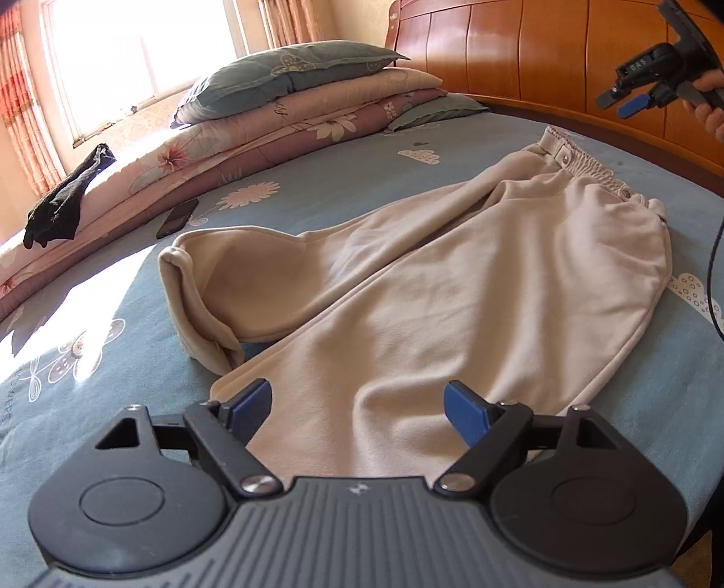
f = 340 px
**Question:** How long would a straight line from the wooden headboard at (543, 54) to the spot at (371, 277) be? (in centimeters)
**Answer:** About 99 cm

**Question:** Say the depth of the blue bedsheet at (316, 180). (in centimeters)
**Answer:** About 69 cm

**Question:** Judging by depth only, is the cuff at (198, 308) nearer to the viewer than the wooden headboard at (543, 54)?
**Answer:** Yes

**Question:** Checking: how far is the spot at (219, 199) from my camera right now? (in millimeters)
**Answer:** About 733 mm

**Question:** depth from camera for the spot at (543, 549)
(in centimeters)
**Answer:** About 4 cm

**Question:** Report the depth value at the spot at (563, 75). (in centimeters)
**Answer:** About 68 cm

